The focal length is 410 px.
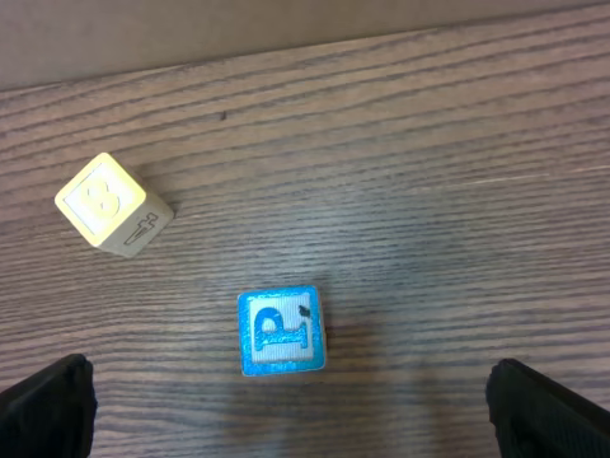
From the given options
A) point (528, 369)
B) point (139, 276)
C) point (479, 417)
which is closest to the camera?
point (528, 369)

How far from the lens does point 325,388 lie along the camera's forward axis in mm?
174

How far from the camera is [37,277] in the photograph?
0.195 meters

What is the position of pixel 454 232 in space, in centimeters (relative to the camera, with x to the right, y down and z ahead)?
(6.7, 0.1, 18.4)

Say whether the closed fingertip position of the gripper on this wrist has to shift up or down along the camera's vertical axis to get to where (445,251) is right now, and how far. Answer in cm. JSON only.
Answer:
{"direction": "up", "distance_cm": 2.5}

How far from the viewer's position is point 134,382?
0.181 meters

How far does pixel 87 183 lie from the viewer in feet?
0.552

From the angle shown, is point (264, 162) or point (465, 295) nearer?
point (465, 295)

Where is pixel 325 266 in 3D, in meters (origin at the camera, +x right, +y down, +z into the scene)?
(0.009, 0.017, 0.186)

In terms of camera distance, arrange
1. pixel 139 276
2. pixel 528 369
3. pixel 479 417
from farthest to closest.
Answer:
pixel 139 276 → pixel 479 417 → pixel 528 369

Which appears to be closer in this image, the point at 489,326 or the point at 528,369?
the point at 528,369

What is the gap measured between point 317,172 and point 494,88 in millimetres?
95

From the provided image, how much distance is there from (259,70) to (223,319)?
0.125m

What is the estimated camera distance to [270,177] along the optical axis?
0.646 ft

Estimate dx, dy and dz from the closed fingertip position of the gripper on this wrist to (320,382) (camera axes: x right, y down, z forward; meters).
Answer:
(0.008, 0.030, 0.080)

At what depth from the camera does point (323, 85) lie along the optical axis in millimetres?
206

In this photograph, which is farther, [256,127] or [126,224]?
[256,127]

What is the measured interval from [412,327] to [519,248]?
59 mm

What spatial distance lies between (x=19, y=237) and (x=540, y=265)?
24.4 centimetres

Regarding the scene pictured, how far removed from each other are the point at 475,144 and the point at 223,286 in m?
0.134

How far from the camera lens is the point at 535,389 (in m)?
0.078

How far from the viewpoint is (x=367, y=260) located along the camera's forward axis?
0.185m

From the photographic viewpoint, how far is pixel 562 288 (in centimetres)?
17.5

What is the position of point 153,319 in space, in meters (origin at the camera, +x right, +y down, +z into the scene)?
(-0.069, 0.041, 0.186)

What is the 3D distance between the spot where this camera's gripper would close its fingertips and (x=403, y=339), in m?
0.092

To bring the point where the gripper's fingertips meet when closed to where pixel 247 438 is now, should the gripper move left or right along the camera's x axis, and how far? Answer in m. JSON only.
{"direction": "left", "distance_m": 0.023}

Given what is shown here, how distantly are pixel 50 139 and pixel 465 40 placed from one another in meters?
0.218
